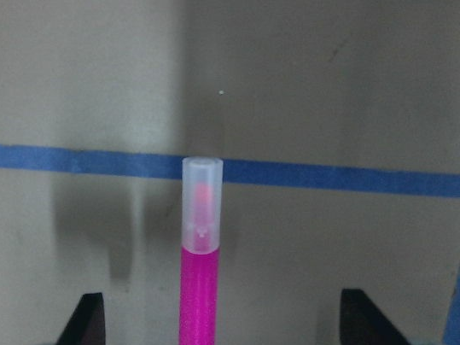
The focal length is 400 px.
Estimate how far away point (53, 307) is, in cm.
17.4
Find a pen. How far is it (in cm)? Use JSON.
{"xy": [202, 172], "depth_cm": 15.4}
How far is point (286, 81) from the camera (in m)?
0.155
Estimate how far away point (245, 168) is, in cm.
16.1
